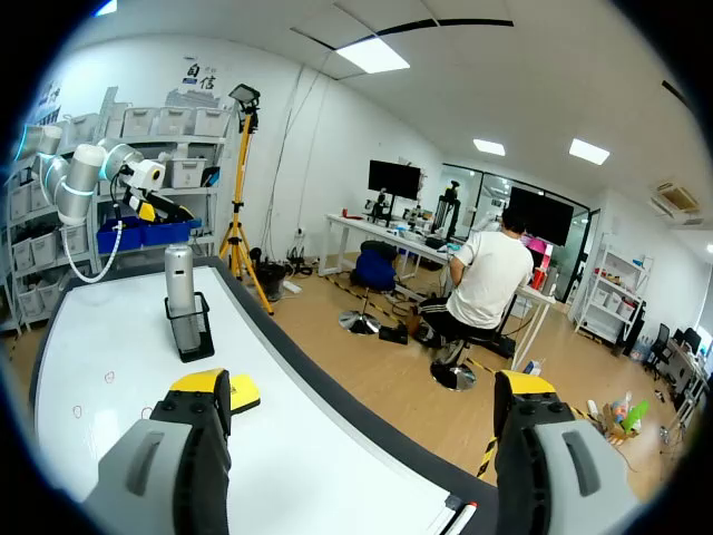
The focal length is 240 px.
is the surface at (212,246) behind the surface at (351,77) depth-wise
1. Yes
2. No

2

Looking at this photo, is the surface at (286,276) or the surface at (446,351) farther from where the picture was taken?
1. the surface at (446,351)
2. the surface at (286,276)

2

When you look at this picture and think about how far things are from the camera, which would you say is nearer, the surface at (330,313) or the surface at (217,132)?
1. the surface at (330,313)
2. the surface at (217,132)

2

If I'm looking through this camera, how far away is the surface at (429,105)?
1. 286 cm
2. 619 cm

1

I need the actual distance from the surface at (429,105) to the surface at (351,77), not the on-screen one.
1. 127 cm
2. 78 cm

1

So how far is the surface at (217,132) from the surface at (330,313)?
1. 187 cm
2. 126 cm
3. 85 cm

1

